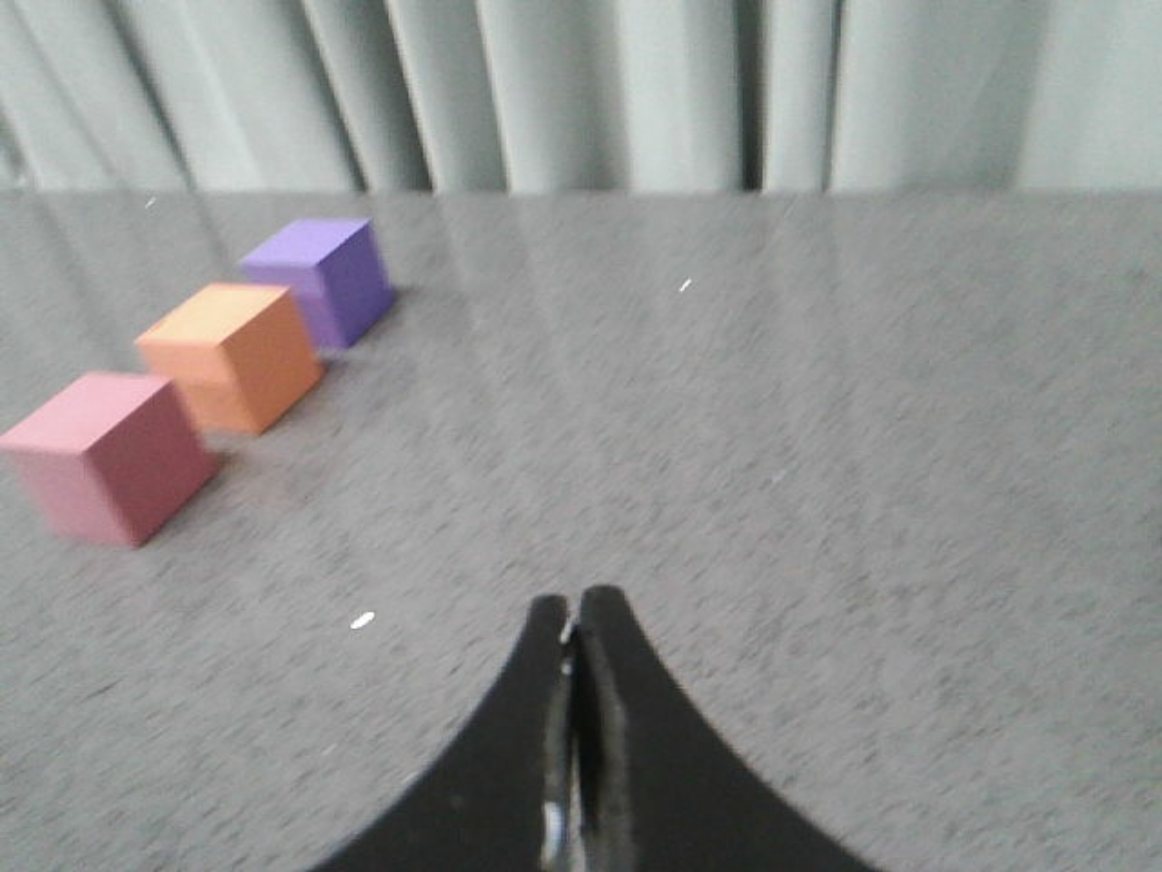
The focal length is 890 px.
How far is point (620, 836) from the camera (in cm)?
6.8
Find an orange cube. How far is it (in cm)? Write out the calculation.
Pixel: (236, 349)
Edge pixels: (194, 296), (284, 412)
Span in pixels = sqrt((284 - 194)**2 + (412 - 296)**2) = 147 px
Physical span ~ 8.5 cm
Depth = focal length * physical span / span in pixels = 890 * 8.5 / 147 = 51.5 cm
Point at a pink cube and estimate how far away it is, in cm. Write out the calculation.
Pixel: (111, 458)
Edge pixels: (38, 508), (183, 411)
Span in pixels = sqrt((183 - 38)**2 + (508 - 411)**2) = 174 px
Physical span ~ 8.2 cm
Depth = focal length * physical span / span in pixels = 890 * 8.2 / 174 = 41.9 cm
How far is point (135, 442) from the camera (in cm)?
42.9
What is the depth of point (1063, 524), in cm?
34.6
